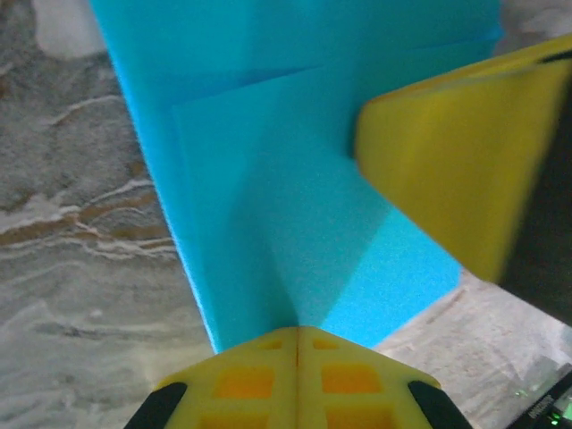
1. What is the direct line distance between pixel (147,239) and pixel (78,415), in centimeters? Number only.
4.0
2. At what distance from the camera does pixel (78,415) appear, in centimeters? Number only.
7.0
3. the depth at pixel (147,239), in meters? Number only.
0.064
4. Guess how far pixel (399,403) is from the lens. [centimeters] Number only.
5.6
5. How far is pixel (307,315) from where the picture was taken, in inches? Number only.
3.7
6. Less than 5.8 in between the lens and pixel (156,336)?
yes
